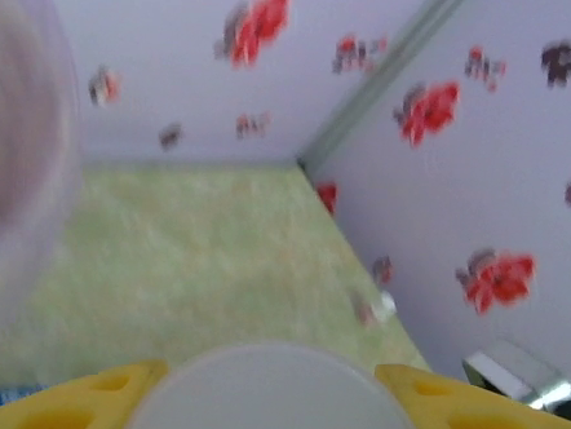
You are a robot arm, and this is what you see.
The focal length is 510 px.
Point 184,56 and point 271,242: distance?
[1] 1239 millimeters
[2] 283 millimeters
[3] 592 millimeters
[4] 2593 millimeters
[2]
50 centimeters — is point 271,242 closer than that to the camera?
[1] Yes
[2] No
[2]
